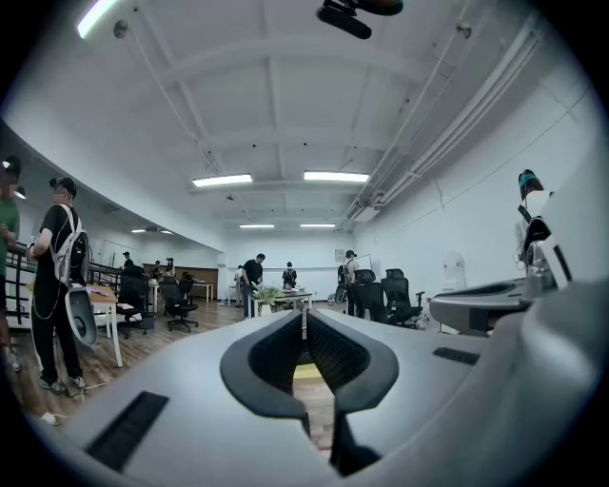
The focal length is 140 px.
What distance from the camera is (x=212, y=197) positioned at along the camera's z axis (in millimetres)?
3866

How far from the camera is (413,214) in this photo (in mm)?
2772

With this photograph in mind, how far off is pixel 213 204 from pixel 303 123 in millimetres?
3686

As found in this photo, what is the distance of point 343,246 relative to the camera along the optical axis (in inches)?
242.42

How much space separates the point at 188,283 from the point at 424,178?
232.61 inches

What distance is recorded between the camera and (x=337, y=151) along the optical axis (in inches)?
108.10

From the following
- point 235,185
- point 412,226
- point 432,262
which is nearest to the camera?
point 432,262

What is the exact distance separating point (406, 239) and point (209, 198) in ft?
18.224

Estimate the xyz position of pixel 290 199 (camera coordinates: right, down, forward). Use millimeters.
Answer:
(-382, -1323, 4356)

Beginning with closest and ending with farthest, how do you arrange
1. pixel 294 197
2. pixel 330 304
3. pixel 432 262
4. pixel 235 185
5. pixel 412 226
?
1. pixel 432 262
2. pixel 412 226
3. pixel 235 185
4. pixel 294 197
5. pixel 330 304

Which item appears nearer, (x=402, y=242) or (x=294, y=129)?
(x=294, y=129)

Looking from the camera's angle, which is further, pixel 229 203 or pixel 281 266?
pixel 281 266

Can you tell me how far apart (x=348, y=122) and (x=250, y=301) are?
159.65 inches

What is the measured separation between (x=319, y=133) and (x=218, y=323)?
176.38 inches

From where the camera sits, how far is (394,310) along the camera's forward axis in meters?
1.872

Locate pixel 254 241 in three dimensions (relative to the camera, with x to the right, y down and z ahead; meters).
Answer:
(-2.028, -0.027, 5.854)

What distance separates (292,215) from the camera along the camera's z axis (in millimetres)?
5094

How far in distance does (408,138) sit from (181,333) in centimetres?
562.8

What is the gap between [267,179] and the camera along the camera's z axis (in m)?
3.514

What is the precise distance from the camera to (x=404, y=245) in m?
3.070

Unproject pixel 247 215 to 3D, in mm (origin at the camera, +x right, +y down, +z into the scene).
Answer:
(-1900, -911, 4749)

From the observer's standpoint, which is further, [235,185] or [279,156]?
[235,185]

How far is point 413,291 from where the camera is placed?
261.4 cm
